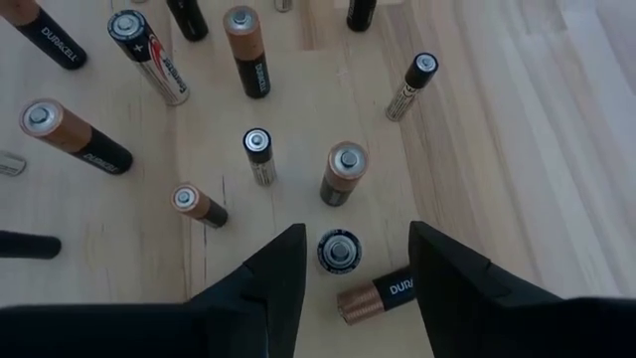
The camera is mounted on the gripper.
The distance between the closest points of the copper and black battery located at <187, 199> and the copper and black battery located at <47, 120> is 42 mm.
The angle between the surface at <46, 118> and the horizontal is 8 deg.
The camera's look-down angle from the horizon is 74 deg.
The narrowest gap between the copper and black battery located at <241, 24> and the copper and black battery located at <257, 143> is 36 mm.
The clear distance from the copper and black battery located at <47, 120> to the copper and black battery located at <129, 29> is 29 mm.
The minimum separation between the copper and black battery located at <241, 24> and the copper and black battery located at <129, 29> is 27 mm.
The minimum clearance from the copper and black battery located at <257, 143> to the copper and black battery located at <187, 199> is 19 mm.
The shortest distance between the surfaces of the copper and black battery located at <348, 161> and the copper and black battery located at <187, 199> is 42 mm.
